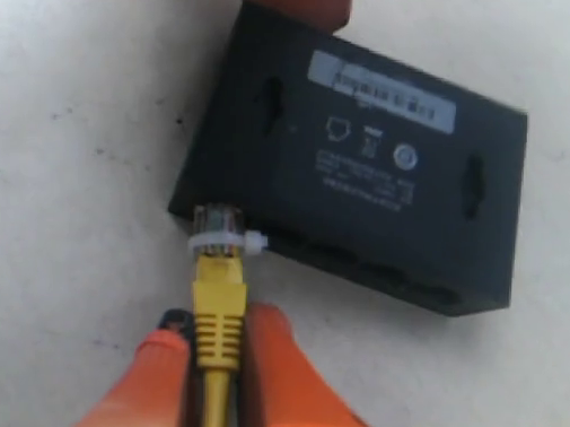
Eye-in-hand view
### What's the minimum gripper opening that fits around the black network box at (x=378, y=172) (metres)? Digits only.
0.054

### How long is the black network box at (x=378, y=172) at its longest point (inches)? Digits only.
3.0

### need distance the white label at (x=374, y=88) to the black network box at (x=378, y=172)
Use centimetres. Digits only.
2.1

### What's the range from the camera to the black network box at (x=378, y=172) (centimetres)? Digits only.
12.8

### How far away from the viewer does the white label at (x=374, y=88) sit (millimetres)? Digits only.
135

